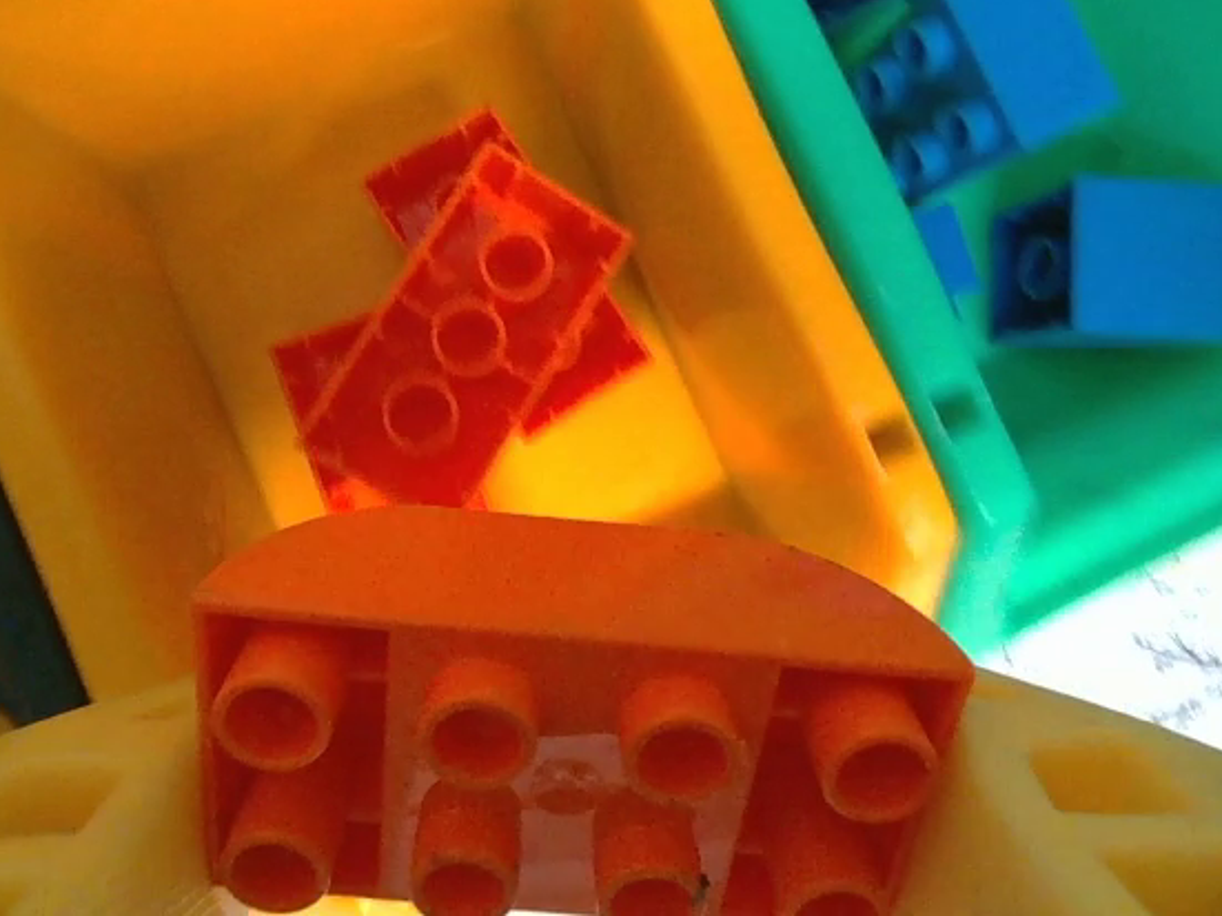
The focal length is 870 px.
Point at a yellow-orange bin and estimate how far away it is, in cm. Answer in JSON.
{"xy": [125, 83], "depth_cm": 15.9}
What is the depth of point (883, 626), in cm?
7.2
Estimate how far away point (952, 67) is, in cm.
14.6
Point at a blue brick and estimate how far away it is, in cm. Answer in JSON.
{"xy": [992, 72], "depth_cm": 14.0}
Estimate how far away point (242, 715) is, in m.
0.07
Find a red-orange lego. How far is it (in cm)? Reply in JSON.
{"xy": [480, 715], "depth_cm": 6.8}
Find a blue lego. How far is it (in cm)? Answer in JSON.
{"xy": [1112, 262], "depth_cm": 17.3}
